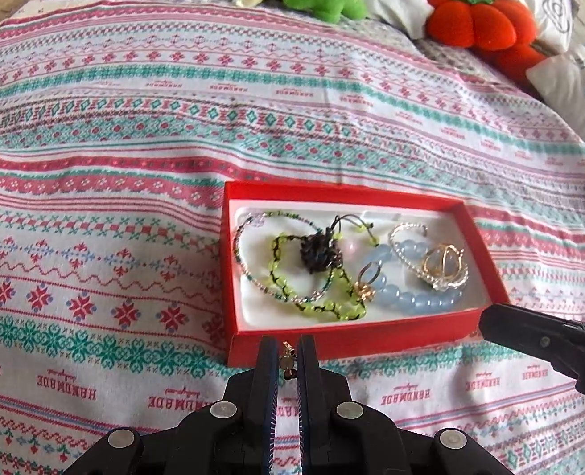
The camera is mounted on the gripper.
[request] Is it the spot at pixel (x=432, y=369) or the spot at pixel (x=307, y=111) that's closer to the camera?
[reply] Going with the spot at pixel (x=432, y=369).
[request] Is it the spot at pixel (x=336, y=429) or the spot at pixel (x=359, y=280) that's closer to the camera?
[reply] Going with the spot at pixel (x=336, y=429).
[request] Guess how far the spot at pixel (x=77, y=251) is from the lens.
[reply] Around 177mm.
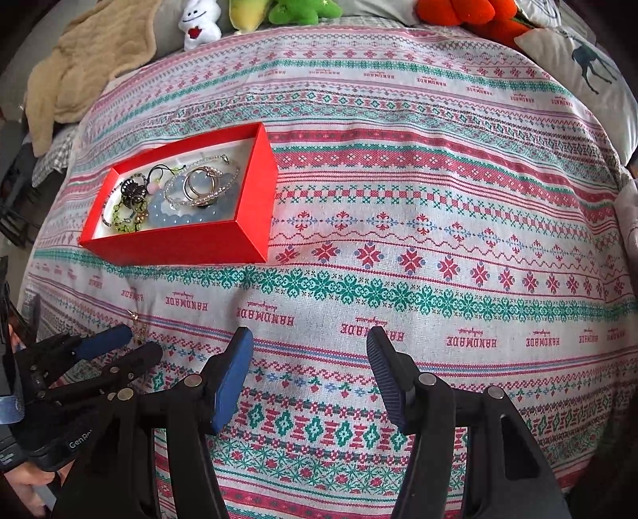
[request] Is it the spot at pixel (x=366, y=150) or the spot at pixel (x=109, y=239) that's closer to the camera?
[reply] Going with the spot at pixel (x=109, y=239).
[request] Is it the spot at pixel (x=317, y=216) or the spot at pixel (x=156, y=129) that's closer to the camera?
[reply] Going with the spot at pixel (x=317, y=216).
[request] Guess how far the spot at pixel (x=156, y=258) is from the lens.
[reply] Around 176mm.
